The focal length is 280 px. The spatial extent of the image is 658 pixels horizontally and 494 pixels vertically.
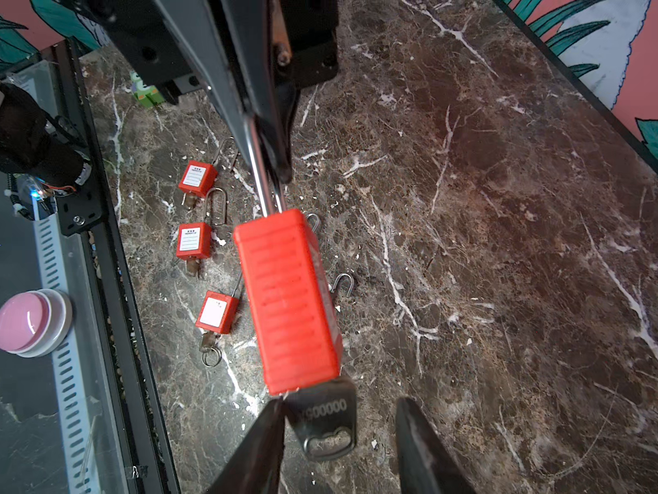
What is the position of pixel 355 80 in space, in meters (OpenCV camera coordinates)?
(0.044, -0.255, 0.463)

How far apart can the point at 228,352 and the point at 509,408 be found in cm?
34.5

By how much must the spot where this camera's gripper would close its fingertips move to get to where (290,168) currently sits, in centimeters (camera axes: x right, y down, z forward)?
(-1.6, -8.1, 1.4)

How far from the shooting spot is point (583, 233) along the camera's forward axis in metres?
0.346

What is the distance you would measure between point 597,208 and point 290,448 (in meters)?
0.479

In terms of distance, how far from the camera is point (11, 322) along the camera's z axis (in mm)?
374

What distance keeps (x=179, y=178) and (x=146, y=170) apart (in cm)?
6.3

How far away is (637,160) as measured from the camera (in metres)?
0.362

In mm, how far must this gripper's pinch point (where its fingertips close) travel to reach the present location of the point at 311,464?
288

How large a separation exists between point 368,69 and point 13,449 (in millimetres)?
709

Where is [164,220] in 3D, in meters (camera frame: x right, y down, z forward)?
(-0.252, -0.037, 0.437)

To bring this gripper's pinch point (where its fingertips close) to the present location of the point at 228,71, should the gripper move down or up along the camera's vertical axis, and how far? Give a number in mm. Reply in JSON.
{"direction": "up", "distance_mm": 111}

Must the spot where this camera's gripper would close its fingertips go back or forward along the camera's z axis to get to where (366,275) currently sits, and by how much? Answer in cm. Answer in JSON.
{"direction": "forward", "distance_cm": 27.7}

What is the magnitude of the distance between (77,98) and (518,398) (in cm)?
83.1

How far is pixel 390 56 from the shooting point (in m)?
0.467

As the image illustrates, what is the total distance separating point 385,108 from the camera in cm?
44.0

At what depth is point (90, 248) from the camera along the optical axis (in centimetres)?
44.0

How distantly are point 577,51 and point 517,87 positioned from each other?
111mm

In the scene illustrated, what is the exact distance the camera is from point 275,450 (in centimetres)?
8.1

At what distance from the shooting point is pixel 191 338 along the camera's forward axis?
0.378 m

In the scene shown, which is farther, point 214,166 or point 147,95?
point 147,95

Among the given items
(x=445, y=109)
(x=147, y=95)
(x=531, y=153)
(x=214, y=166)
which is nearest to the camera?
(x=531, y=153)

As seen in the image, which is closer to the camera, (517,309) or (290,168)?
(290,168)

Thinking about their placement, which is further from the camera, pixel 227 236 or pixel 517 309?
pixel 227 236

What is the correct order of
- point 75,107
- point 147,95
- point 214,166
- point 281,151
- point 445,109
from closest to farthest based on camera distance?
1. point 281,151
2. point 445,109
3. point 214,166
4. point 147,95
5. point 75,107

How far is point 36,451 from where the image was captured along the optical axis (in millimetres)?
360

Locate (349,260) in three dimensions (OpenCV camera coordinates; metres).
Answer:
(0.028, 0.018, 0.378)
